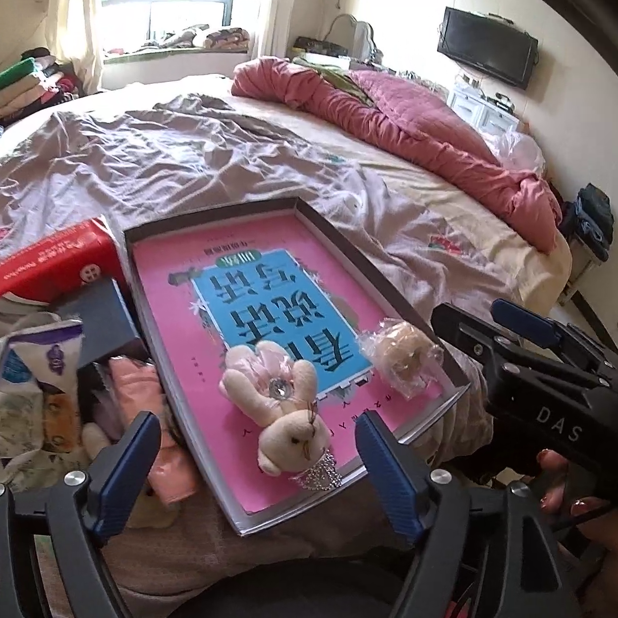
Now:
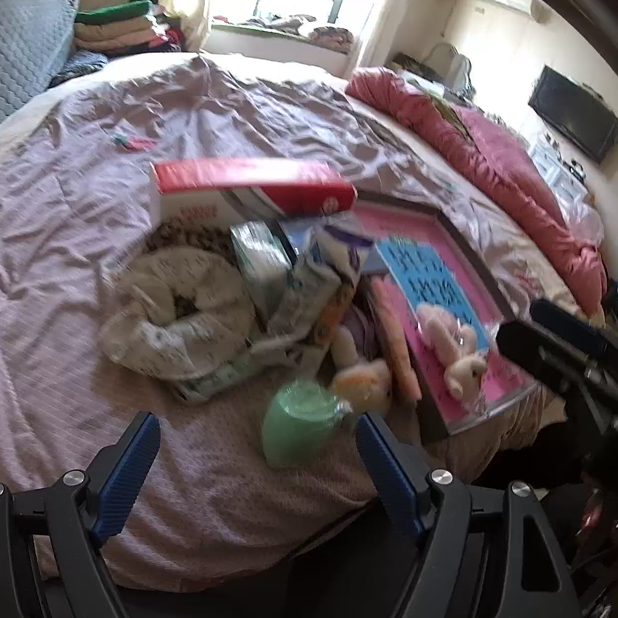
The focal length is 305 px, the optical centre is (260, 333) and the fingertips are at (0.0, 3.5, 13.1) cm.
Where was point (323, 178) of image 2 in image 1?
[75, 249]
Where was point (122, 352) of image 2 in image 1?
out of view
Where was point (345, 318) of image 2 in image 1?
[90, 416]
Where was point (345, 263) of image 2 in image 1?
[44, 369]
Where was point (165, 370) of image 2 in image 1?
out of view
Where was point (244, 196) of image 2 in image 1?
[1, 306]
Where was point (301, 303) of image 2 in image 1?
[28, 418]
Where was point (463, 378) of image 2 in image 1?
[275, 451]
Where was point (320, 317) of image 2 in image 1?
[45, 430]
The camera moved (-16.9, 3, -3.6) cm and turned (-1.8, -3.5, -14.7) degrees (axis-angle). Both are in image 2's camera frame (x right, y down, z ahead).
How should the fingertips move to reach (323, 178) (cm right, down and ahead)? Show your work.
In image 1: (75, 249)
Lens distortion: too large to triangulate
Estimated depth: about 25.2 cm
Right of the camera: about 5.9 cm
Down from the camera: about -14.4 cm
From the fingertips = (right, down, depth) - fingertips = (5.9, -14.4, 25.2) - (0.0, 3.5, 13.1) = (5.9, -17.9, 12.1) cm
Would the fingertips close on that exact spot? no
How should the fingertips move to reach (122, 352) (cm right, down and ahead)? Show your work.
In image 1: out of view, so can't triangulate
Estimated depth: about 17.9 cm
Right of the camera: about -8.7 cm
Down from the camera: about 1.2 cm
From the fingertips = (right, down, depth) - fingertips = (-8.7, 1.2, 17.9) - (0.0, 3.5, 13.1) = (-8.7, -2.3, 4.8) cm
Would the fingertips close on that exact spot? no
